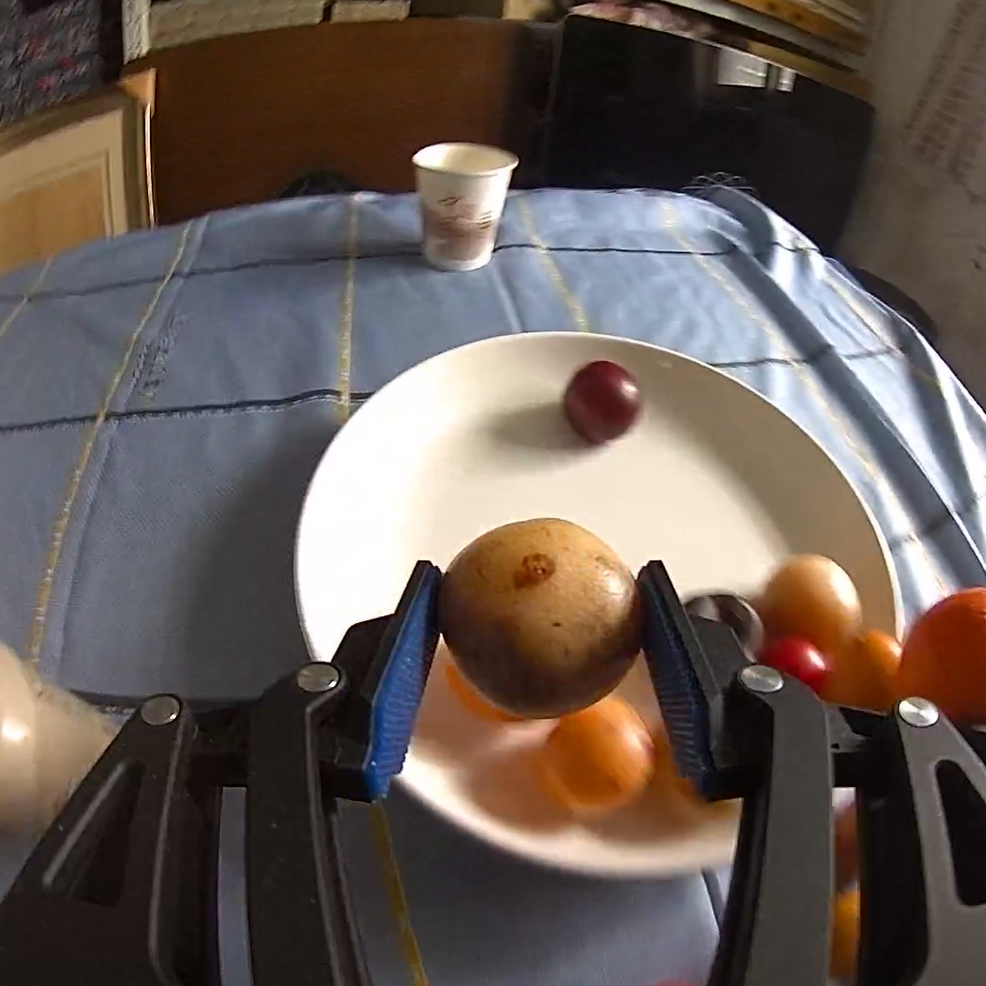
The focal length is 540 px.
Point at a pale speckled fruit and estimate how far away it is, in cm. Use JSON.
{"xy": [537, 603], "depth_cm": 10.1}
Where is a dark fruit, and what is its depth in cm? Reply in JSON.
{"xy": [601, 396], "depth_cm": 25.8}
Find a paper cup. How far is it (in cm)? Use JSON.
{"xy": [464, 181], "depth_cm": 33.6}
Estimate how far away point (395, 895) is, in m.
0.128
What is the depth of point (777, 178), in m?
1.212
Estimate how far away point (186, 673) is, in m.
0.166
